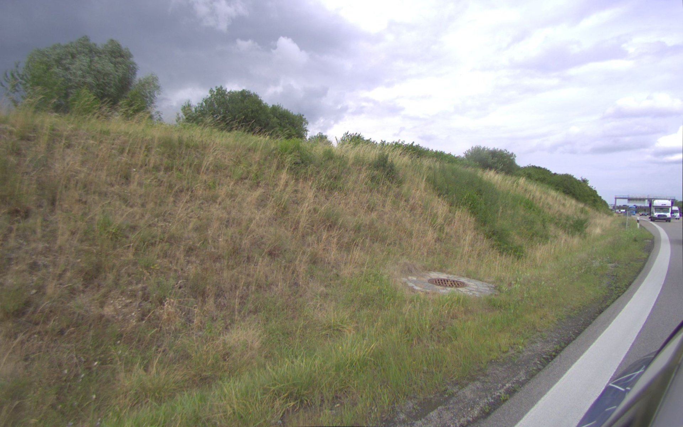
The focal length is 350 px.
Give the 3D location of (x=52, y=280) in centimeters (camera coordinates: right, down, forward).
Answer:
(-369, 88, 457)

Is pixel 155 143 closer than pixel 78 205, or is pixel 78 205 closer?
pixel 78 205

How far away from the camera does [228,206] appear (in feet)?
24.3

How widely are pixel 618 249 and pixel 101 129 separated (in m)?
17.1

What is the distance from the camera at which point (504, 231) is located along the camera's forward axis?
583 inches

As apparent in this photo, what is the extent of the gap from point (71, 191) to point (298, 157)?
574 cm

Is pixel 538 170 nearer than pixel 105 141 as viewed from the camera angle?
No

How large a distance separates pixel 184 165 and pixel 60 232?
126 inches

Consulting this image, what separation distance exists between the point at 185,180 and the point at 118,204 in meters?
1.51

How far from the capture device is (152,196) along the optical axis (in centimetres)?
663

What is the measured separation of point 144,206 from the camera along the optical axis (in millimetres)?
6395

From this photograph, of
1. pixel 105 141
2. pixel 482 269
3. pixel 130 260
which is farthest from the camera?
pixel 482 269

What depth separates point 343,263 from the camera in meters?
7.57

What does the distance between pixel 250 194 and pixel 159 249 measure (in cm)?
280

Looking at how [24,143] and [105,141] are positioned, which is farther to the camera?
[105,141]

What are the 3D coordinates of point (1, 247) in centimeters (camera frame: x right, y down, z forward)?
(-436, 48, 459)

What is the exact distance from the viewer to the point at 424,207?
492 inches

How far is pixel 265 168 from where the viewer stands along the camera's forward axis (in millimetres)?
9779

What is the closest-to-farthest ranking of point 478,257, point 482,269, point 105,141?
point 105,141 < point 482,269 < point 478,257

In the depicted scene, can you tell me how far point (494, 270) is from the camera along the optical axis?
9091 mm

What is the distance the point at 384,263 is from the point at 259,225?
2813 millimetres

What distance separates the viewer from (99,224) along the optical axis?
5457mm

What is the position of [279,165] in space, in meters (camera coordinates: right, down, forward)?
(-1.70, -1.24, 10.38)
